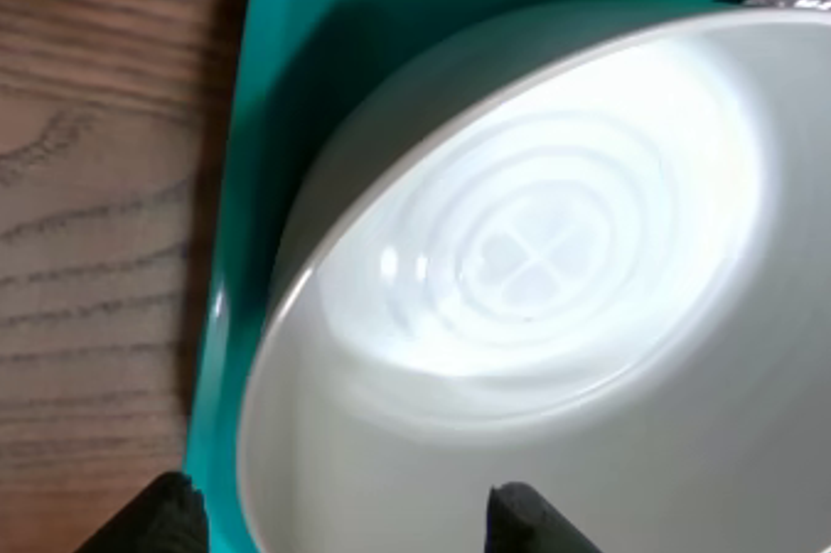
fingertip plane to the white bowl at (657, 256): 0.06 meters
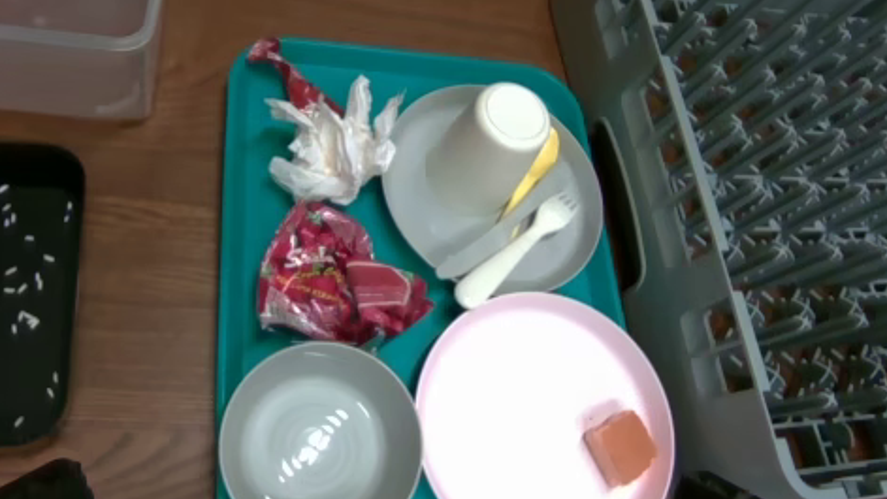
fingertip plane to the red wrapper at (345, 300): 0.29 meters
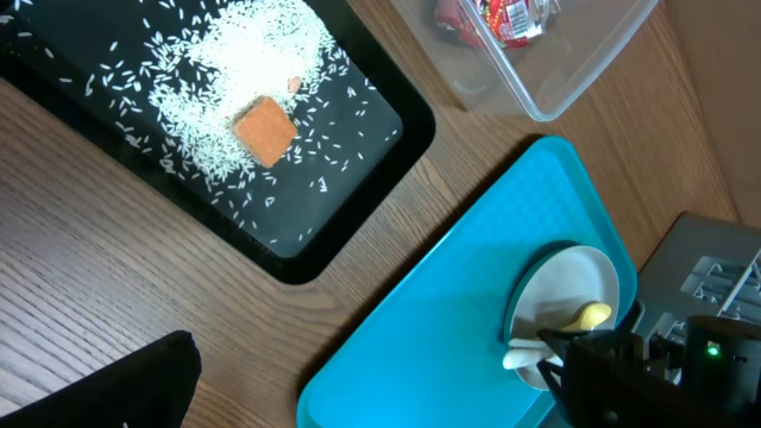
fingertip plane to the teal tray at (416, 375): 0.23 meters
